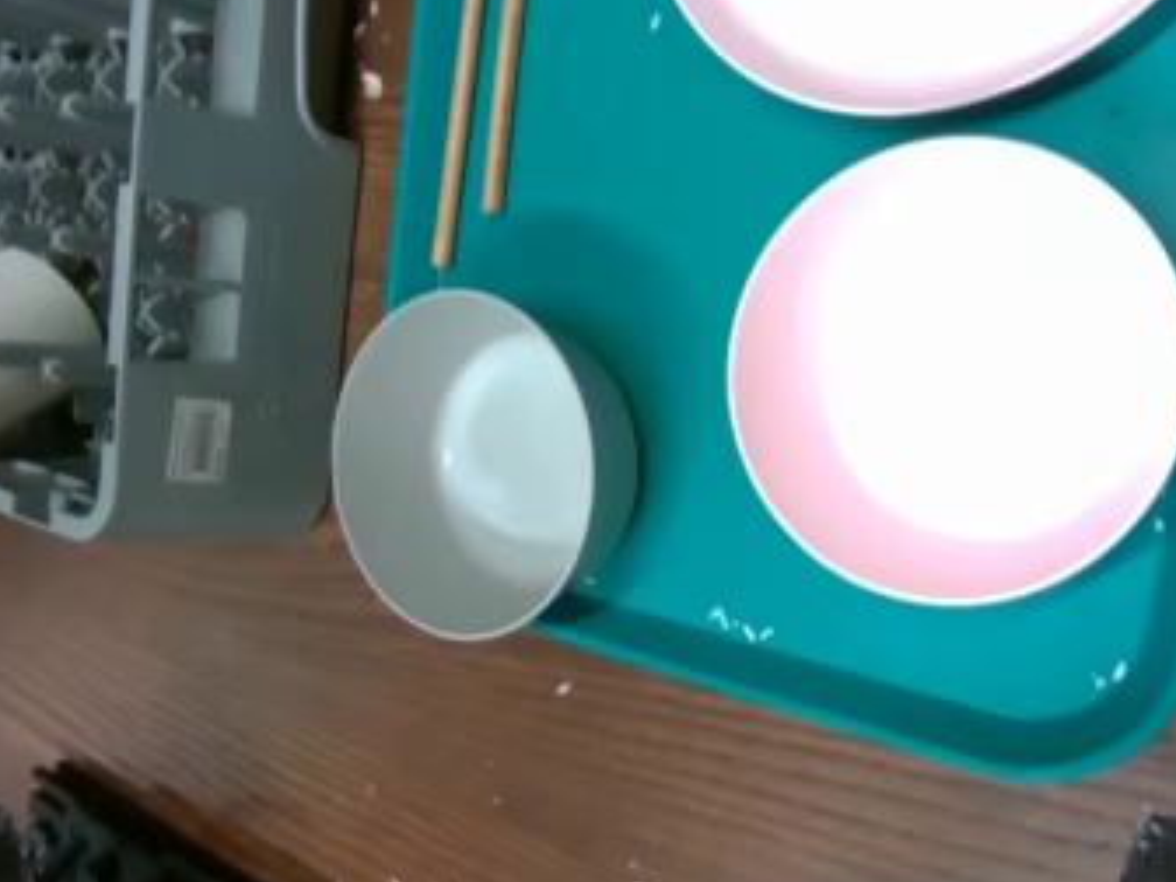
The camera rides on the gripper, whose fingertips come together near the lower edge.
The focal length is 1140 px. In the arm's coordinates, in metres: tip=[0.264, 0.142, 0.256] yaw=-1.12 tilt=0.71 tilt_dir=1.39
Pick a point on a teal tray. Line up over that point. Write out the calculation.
Teal tray: pixel (666, 159)
Spot straight below the gripper: (1115, 560)
Error right in the image ~ -0.145 m
Error up in the image ~ 0.128 m
Image right, in the arm's axes = (cos(yaw), sin(yaw)) = (cos(-1.12), sin(-1.12)) = (0.436, -0.900)
Image up, in the arm's axes = (-sin(yaw), cos(yaw)) = (0.900, 0.436)
Move = error right * image right + error up * image up = -0.145 * (0.436, -0.900) + 0.128 * (0.900, 0.436) = (0.052, 0.186) m
Goal = tip + move = (0.264, 0.142) + (0.052, 0.186) = (0.316, 0.328) m
Length of the move = sqrt(0.052**2 + 0.186**2) = 0.193 m
Lined up before moving (within 0.02 m)? 0.193 >= 0.02, so no
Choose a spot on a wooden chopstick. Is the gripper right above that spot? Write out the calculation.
Wooden chopstick: pixel (449, 236)
Spot straight below the gripper: (1115, 560)
Error right in the image ~ -0.242 m
Error up in the image ~ 0.110 m
Image right, in the arm's axes = (cos(yaw), sin(yaw)) = (cos(-1.12), sin(-1.12)) = (0.436, -0.900)
Image up, in the arm's axes = (-sin(yaw), cos(yaw)) = (0.900, 0.436)
Move = error right * image right + error up * image up = -0.242 * (0.436, -0.900) + 0.110 * (0.900, 0.436) = (-0.007, 0.266) m
Goal = tip + move = (0.264, 0.142) + (-0.007, 0.266) = (0.257, 0.408) m
Length of the move = sqrt((-0.007)**2 + 0.266**2) = 0.266 m
Lined up (within 0.02 m)? 0.266 >= 0.02, so no
